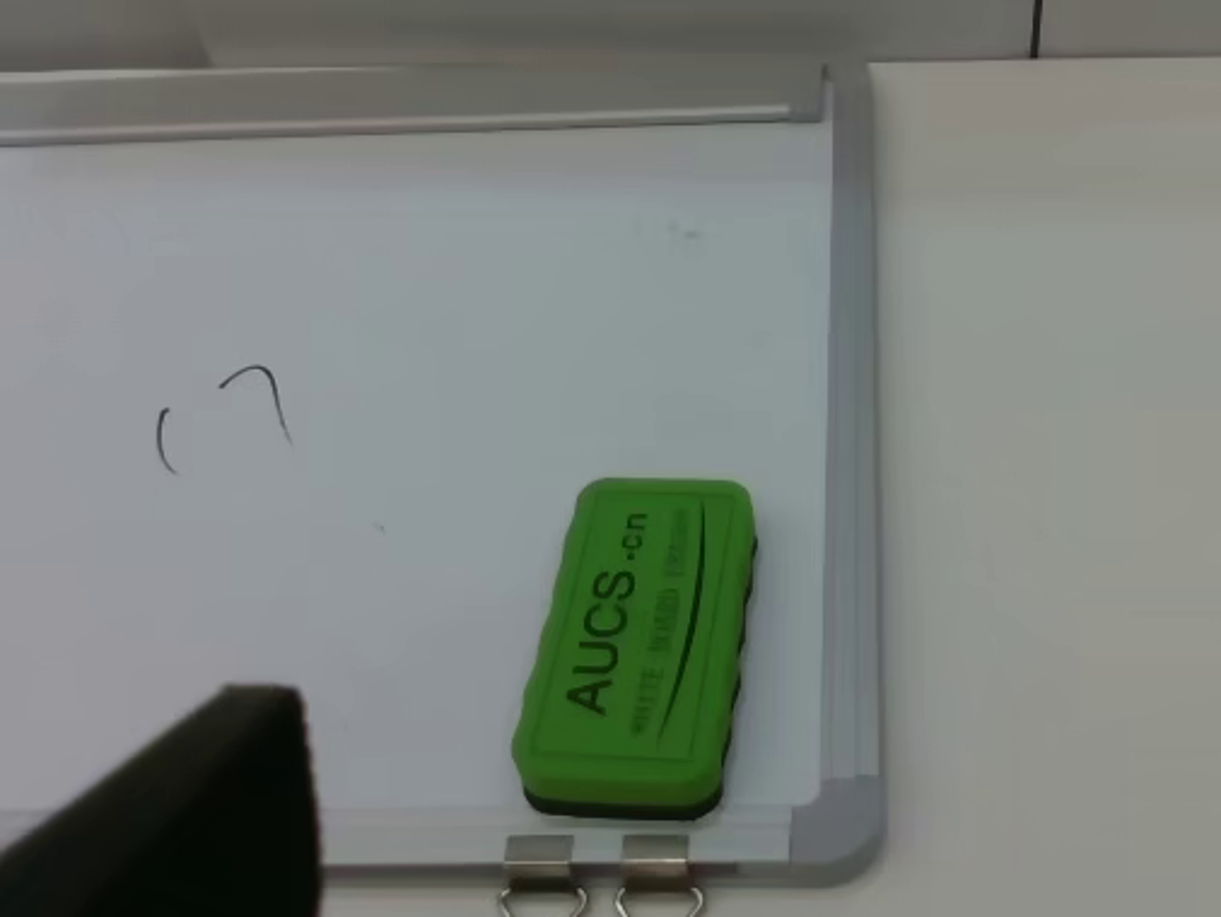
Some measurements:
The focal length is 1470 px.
The true width of the eraser at (640, 643) is 0.059m.
From where the picture was taken, the eraser at (640, 643) is about 0.424m away.
